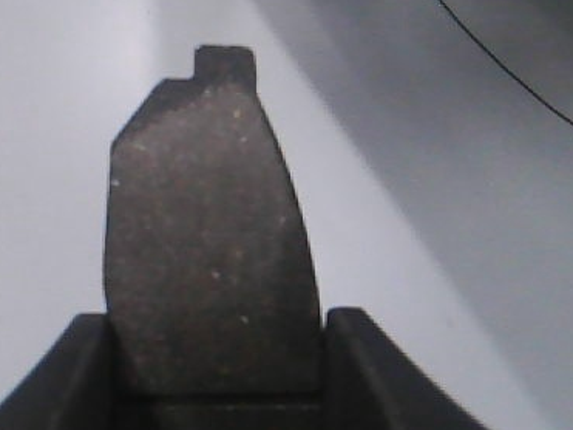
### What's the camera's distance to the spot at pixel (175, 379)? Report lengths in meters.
0.12 m

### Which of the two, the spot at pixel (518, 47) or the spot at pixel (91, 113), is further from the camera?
the spot at pixel (518, 47)

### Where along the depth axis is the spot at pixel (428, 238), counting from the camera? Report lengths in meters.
1.51 m

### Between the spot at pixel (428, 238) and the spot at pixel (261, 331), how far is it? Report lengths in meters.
1.42 m

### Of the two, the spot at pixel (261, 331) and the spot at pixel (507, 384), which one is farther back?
the spot at pixel (507, 384)

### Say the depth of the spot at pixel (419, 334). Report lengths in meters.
1.37 m

